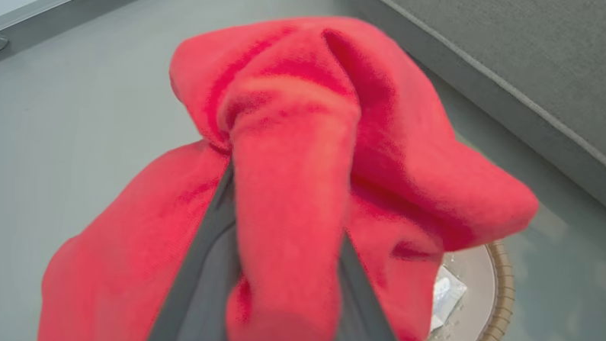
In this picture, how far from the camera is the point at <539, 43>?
36.1 centimetres.
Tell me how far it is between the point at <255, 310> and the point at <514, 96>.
43.4 centimetres.
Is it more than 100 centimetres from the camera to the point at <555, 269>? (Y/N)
N.
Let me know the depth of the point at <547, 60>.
36.6 centimetres.
